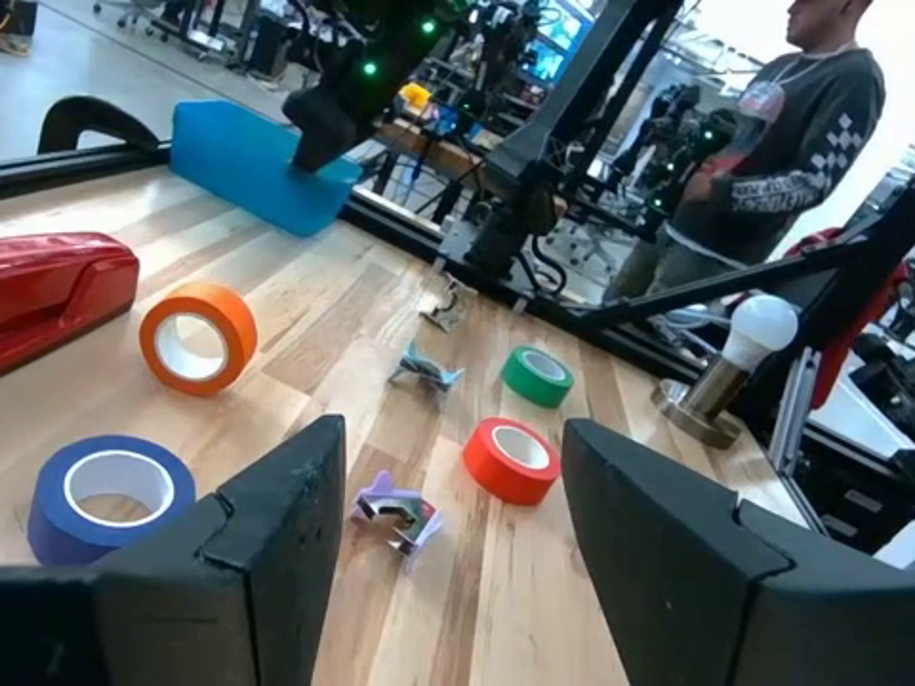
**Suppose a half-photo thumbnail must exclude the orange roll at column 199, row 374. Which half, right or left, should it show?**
right

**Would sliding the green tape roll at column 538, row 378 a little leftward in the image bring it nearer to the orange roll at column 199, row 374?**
yes

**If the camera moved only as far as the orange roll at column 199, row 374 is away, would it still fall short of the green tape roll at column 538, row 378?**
yes

